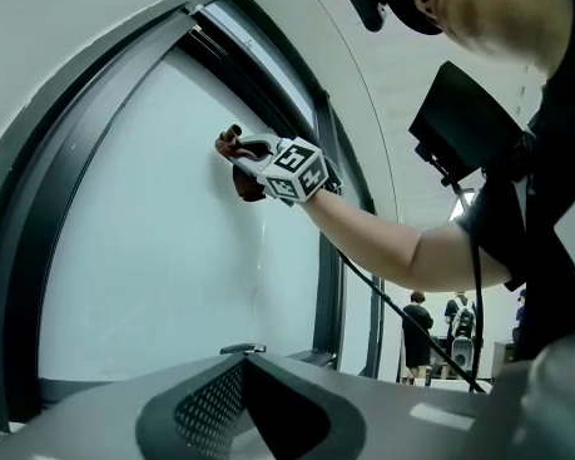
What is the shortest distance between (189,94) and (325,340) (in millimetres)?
903

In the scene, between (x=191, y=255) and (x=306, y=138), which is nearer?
(x=191, y=255)

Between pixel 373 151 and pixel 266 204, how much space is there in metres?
1.824

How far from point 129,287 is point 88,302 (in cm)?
6.4

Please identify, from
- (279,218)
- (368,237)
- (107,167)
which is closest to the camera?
(107,167)

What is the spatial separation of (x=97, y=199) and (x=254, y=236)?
0.352 metres

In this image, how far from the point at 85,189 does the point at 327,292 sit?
2.624 feet

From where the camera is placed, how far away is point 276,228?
57.4 cm

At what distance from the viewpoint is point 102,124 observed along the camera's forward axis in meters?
0.144

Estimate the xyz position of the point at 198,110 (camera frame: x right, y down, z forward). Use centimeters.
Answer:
(-19.5, -29.3, 39.2)

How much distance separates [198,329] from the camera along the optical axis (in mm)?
291

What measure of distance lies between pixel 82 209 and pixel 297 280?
601 mm

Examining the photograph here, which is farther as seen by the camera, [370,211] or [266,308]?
[370,211]

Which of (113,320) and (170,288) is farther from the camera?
(170,288)

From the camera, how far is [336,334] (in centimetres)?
68.4

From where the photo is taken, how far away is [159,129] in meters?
0.299

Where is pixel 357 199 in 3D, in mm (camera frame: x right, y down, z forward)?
(819, -358, 2246)

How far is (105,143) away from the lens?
8.22 inches

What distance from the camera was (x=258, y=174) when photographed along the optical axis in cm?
35.8

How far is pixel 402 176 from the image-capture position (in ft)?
7.411

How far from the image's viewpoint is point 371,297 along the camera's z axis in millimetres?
2116

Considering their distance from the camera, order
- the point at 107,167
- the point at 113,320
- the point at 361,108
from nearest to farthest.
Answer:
1. the point at 113,320
2. the point at 107,167
3. the point at 361,108

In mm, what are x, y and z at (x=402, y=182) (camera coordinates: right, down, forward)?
(1480, -632, 2360)
